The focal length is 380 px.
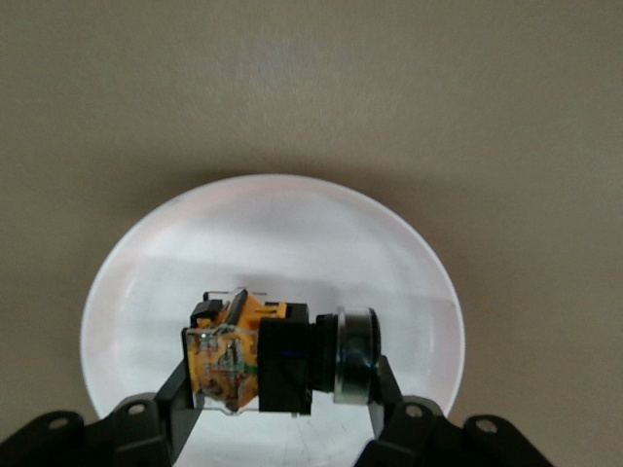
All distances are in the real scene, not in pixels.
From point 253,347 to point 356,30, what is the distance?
0.462 ft

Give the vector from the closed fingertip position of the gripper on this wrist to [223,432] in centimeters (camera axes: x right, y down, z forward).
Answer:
(-4.1, 5.2, 4.9)

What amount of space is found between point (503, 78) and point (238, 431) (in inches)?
9.05

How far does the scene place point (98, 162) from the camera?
177mm

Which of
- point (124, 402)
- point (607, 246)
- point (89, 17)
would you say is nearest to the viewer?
point (124, 402)

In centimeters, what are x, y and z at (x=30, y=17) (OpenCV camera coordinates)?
(-12.2, -9.4, 16.2)

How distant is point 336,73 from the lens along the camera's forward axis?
0.560 ft

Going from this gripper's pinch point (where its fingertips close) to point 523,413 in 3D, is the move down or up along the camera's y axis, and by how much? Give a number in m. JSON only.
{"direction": "down", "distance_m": 0.045}

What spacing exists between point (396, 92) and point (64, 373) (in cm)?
22.5

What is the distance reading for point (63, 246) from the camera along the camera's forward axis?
186 millimetres

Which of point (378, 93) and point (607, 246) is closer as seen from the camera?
point (378, 93)

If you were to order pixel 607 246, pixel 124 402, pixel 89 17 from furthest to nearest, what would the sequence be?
pixel 607 246 > pixel 89 17 > pixel 124 402

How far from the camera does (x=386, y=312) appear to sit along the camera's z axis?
19.8cm

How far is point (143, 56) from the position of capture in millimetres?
167

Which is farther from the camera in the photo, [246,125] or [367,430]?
[367,430]

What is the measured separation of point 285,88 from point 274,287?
0.317 feet

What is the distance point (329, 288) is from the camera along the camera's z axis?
0.19 metres

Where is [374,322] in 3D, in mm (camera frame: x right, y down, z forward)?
(21, 30, 131)

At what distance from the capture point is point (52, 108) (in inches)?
6.71

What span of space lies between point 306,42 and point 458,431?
16.1 centimetres

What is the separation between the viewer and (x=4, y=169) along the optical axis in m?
0.18

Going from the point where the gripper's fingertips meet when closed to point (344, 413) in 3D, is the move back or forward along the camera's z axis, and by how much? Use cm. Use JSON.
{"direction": "forward", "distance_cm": 4.8}

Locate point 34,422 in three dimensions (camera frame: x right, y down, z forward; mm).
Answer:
(-79, 53, 105)

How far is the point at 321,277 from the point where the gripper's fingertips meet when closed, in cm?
5.0

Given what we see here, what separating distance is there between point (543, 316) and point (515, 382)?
4.2 centimetres

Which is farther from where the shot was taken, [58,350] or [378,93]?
[58,350]

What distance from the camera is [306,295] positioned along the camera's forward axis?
19.4 cm
